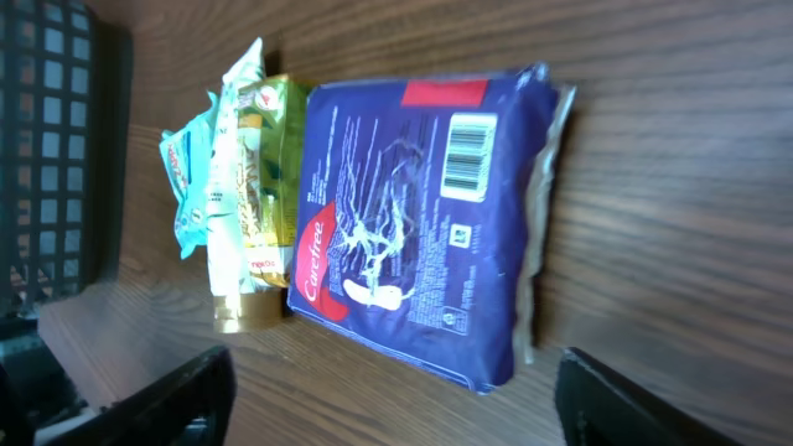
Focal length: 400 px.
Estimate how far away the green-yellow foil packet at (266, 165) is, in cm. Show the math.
Real span ~ 12.9 cm
Endpoints: (255, 281), (276, 76)
Span in the image = sqrt((276 - 255)**2 + (281 - 76)**2) = 206 px
Distance = focal length * real span / span in the image = 400 * 12.9 / 206 = 25.0 cm
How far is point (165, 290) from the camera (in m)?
0.439
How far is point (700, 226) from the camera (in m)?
0.155
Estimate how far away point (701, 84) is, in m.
0.154
